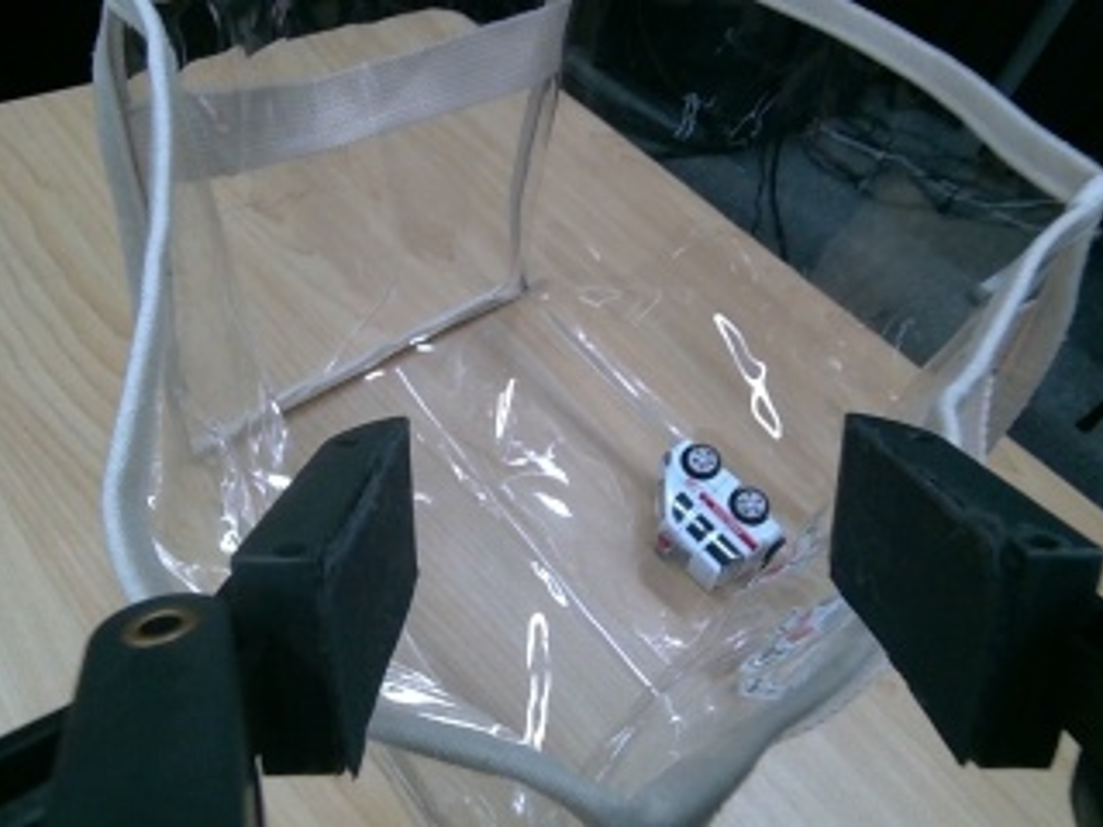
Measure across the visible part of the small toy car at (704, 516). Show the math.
True size ~ 5.5 cm
Edges: (662, 478), (758, 566)
Apparent size = sqrt((758 - 662)**2 + (566 - 478)**2) = 130 px
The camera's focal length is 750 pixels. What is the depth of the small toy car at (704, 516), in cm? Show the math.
Distance = focal length * true size / apparent size = 750 * 5.5 / 130 = 31.7 cm
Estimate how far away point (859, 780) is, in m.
0.290
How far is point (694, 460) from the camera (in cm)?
32.7
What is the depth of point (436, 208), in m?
0.449
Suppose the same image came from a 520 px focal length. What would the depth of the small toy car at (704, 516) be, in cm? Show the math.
Distance = focal length * true size / apparent size = 520 * 5.5 / 130 = 22.0 cm
